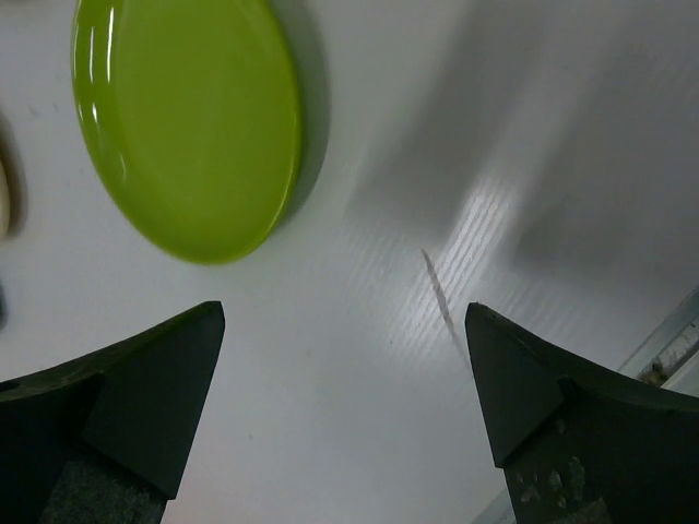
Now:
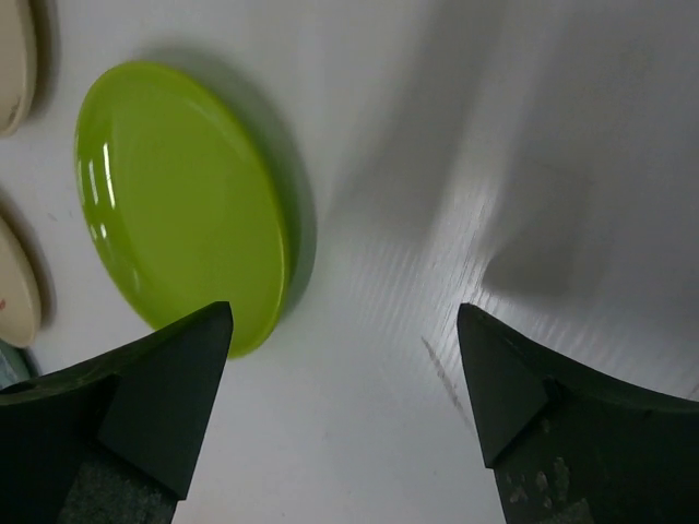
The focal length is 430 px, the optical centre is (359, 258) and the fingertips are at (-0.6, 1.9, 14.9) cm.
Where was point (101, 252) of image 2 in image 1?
[87, 137]
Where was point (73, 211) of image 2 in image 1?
[60, 103]
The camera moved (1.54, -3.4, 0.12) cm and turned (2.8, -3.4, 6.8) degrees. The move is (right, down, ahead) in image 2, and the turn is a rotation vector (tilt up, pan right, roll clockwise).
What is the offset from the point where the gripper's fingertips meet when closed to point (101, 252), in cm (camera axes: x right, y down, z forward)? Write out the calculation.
In image 1: (87, 137)
Lens distortion: small
With the camera's turn undone = (87, 137) rotated by (-2.8, 3.4, -6.8) degrees = (114, 193)
Disparity in y = 193 - 252 = -59 px
Pixels from centre = 193 - 258 = -65 px
Depth = (focal length · move down - pixels from centre · move ahead) / disparity = (430 · (-3.4) - (-65) · 0.12) / (-59) = (-1462 - (-7.8)) / (-59) = -1454.2 / (-59) = 24.6 cm
Right of the camera ≈ -14.9 cm
Down from the camera ≈ -0.4 cm
Offset = (right, down, depth) - fingertips = (-14.9, -0.4, 24.6) - (-0.6, 1.9, 14.9) = (-14.3, -2.3, 9.7) cm
Between the fingers? no
